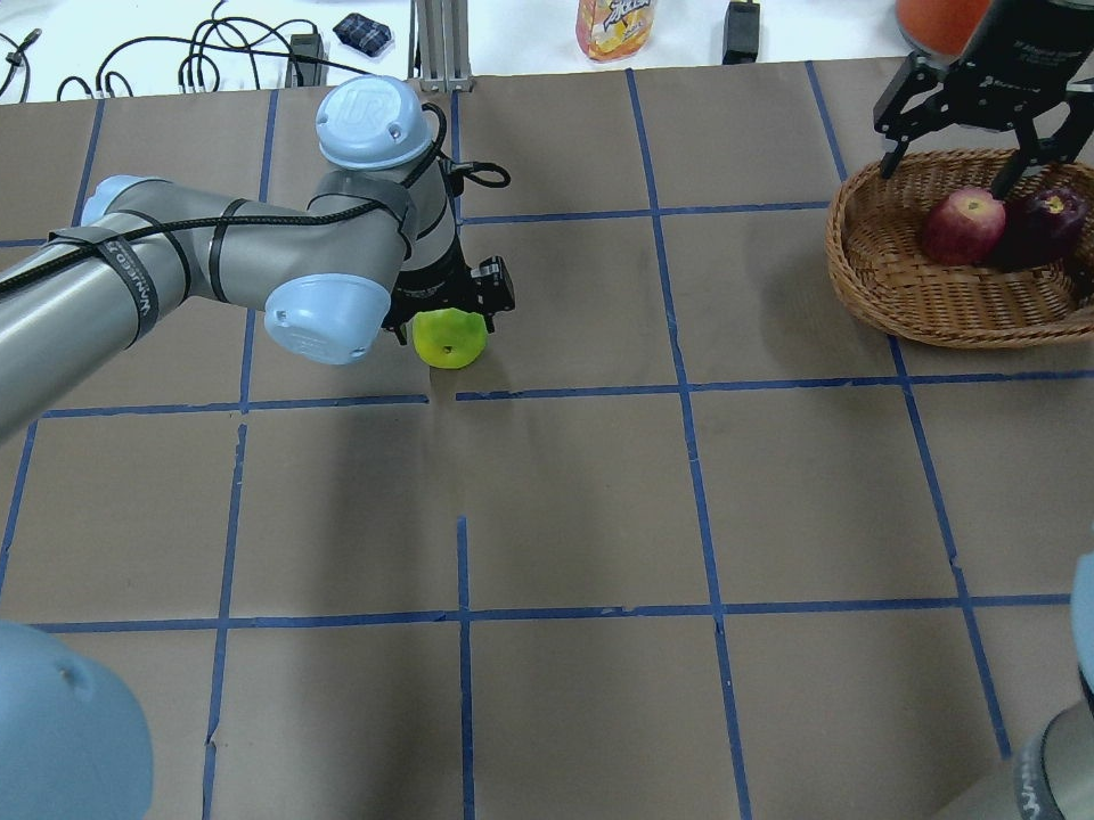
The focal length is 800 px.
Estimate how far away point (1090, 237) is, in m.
0.877
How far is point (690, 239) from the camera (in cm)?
95.1
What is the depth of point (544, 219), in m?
0.979
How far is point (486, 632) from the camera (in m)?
0.777
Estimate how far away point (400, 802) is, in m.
0.718
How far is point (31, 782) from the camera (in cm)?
21.9
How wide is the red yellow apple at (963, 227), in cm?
7.3
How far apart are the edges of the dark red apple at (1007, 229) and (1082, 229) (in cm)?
6.6
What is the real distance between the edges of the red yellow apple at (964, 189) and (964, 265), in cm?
8.2
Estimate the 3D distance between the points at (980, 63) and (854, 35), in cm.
69.5
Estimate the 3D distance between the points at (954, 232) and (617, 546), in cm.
50.0
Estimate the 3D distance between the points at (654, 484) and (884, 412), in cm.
26.0
